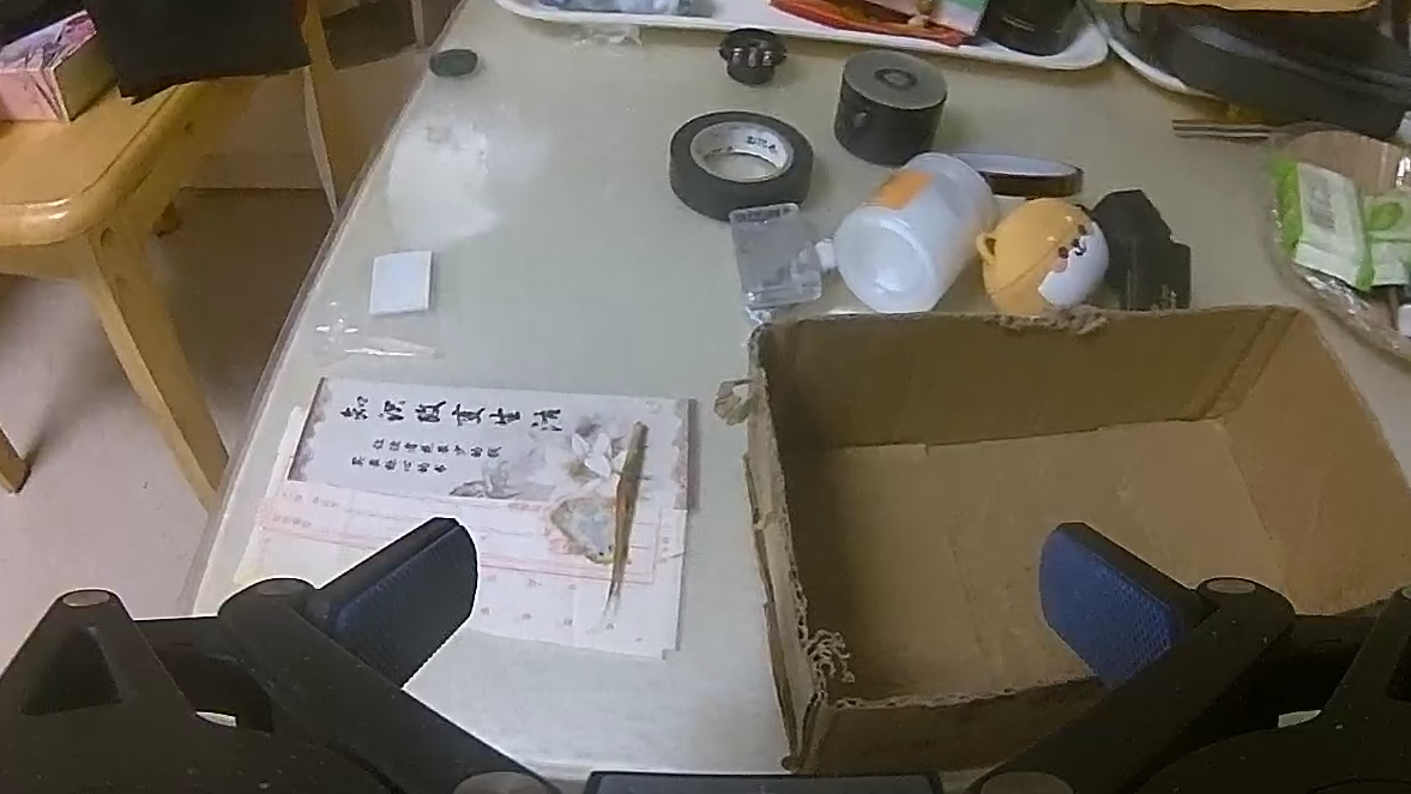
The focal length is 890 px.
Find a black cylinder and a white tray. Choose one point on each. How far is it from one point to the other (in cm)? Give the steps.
Black cylinder: at (890, 104), depth ≈ 45.2 cm
White tray: at (650, 14), depth ≈ 53.6 cm
Offset across the image ≈ 15.9 cm
Depth offset = 53.6 - 45.2 = 8.4 cm
Total distance = √(offset across the image² + depth offset²) = √(15.9² + 8.4²) = 18.0 cm
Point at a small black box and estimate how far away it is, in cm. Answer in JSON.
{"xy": [1141, 248], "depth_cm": 39.8}
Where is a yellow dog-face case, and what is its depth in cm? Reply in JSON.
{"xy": [1045, 254], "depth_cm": 37.2}
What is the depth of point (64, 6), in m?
0.49
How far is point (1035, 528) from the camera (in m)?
0.32
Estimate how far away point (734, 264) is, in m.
0.41
